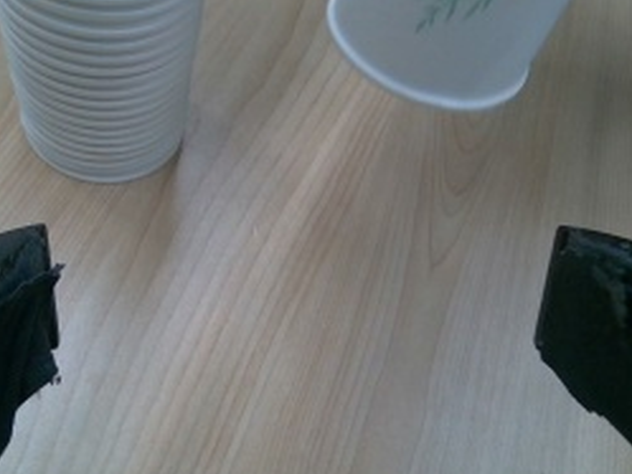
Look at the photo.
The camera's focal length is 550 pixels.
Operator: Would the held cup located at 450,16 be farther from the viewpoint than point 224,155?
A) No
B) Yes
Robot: A
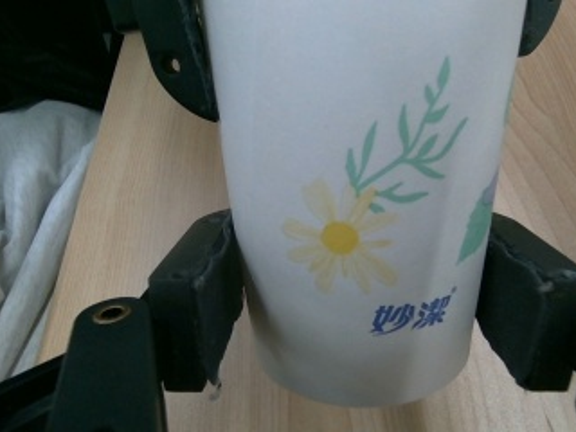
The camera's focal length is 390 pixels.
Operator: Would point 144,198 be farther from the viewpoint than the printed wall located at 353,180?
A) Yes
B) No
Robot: A
